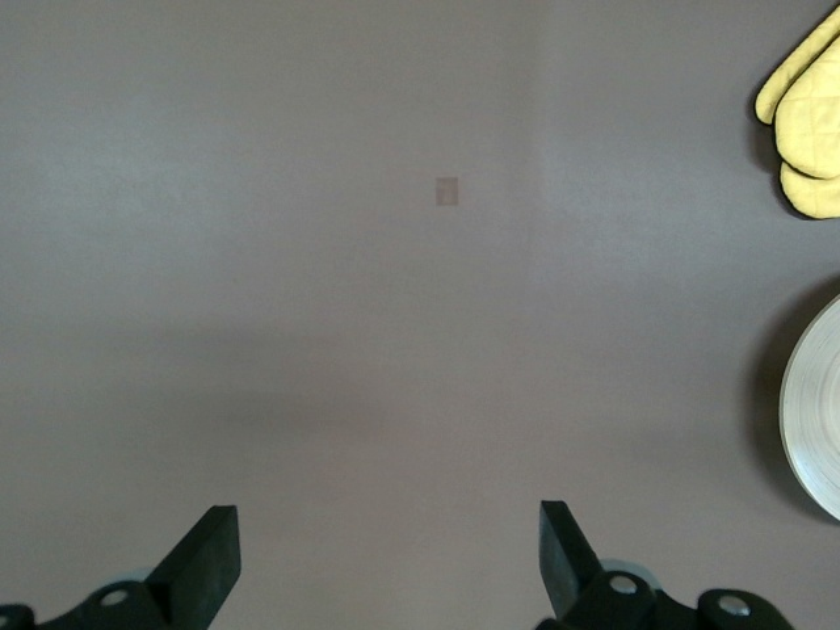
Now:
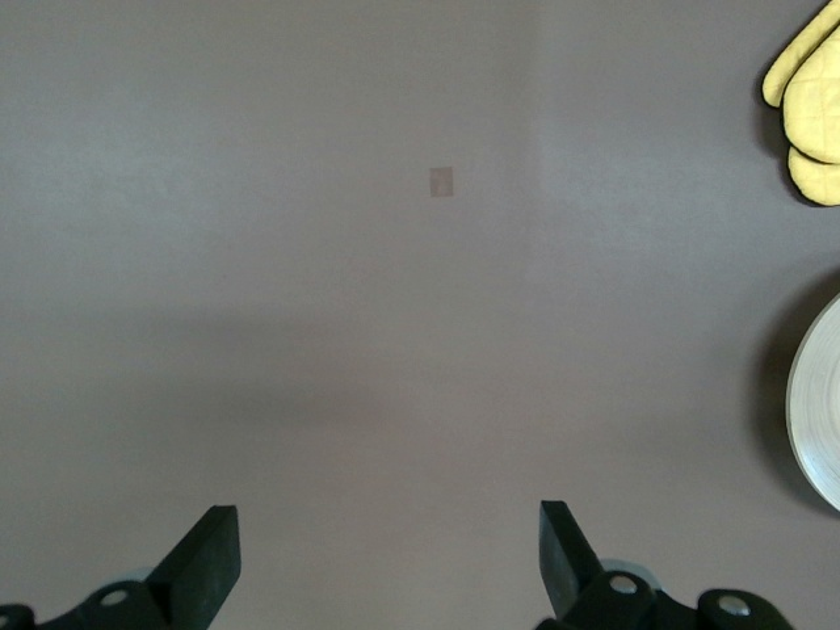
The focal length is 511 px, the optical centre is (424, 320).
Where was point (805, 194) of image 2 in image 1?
[796, 208]
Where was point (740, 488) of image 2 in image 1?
[736, 493]
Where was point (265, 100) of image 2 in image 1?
[278, 110]
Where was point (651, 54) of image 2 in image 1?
[649, 72]
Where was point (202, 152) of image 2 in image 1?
[216, 160]
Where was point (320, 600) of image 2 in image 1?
[322, 600]
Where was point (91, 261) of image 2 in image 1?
[105, 264]
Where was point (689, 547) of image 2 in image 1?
[686, 551]
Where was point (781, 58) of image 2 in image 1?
[773, 78]
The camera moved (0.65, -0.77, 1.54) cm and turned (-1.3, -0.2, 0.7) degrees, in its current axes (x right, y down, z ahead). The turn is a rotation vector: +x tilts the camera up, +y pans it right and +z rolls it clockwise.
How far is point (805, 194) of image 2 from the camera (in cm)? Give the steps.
Match in image 1: (796, 208)
Lens distortion: small
Without the rotation = (796, 208) rotated by (1.3, 0.2, -0.7) degrees = (799, 191)
Parallax in x = 799 − 805 = -6 px, too small to triangulate
Depth by eye ≈ 49.9 cm
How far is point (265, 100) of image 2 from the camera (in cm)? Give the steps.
Match in image 1: (278, 110)
Lens distortion: small
Without the rotation = (278, 110) rotated by (1.3, 0.2, -0.7) degrees = (276, 98)
Parallax in x = 276 − 265 = 11 px
Pixels from centre = 276 − 424 = -148 px
Depth = (focal length × move right − pixels from centre × move ahead) ÷ parallax = (511 × 0.65 − (-148) × 1.54) ÷ 11 = (332.15 − (-227.92)) ÷ 11 = 560.07 ÷ 11 = 50.9 cm
